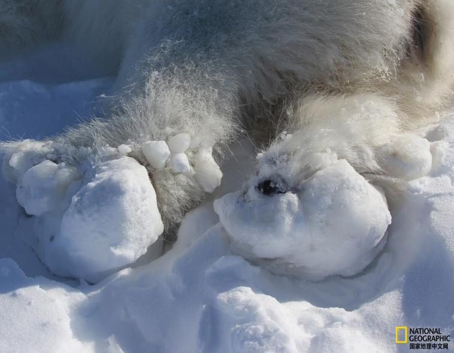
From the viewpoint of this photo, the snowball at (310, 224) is 51.5 cm away.
